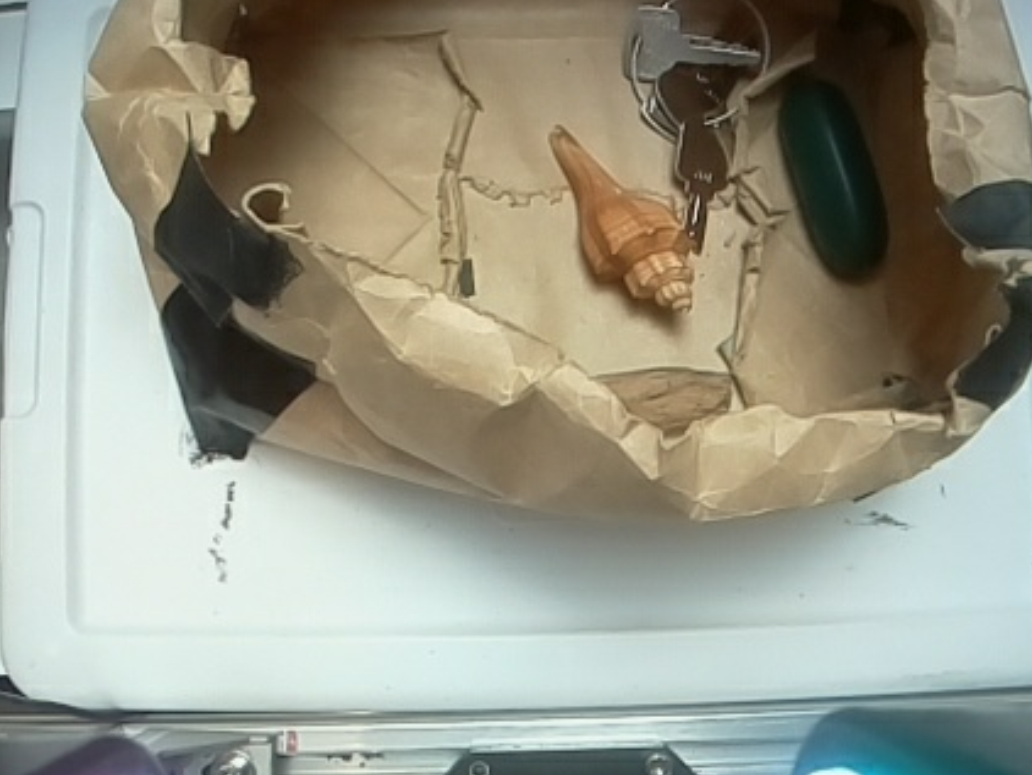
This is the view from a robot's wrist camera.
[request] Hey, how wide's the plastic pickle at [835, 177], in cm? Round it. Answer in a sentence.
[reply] The plastic pickle at [835, 177] is roughly 3 cm across.
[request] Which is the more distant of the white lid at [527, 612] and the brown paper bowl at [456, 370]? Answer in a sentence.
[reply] Of the pair the white lid at [527, 612] and the brown paper bowl at [456, 370], the one farther out is the white lid.
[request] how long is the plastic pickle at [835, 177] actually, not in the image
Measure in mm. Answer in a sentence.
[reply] From one end to the other, the plastic pickle at [835, 177] is roughly 79 mm.
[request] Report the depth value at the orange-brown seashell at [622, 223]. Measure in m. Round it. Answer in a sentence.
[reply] Measured from the camera, the orange-brown seashell at [622, 223] is 0.27 m away.
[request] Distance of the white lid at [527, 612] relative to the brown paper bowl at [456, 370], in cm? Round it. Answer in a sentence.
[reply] The distance from the brown paper bowl at [456, 370] to the white lid at [527, 612] is 13 cm.
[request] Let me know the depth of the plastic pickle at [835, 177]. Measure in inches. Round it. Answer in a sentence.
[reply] Seen from the camera, the plastic pickle at [835, 177] lies at a depth of 11 in.
